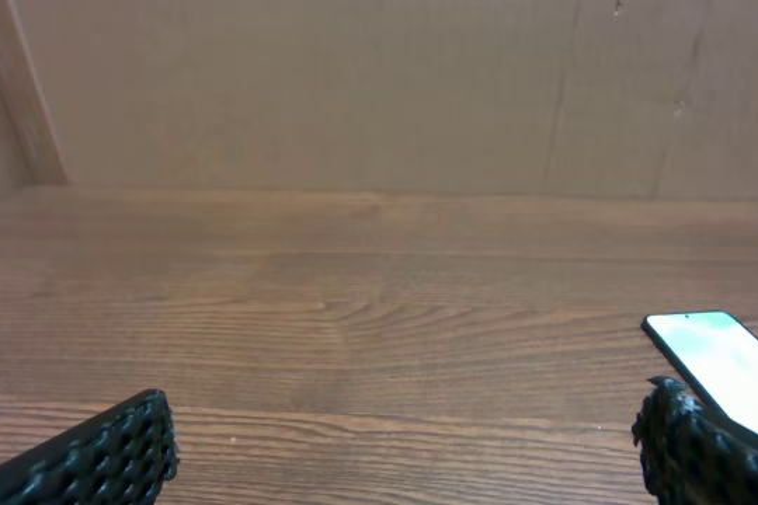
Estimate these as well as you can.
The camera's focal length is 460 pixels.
[request] Along the gripper's forward direction, how far do the fingertips have left to the phone, in mm?
[reply] 175mm.
[request] How far left or right of the fingertips is the phone, in mm?
[reply] 243mm right.
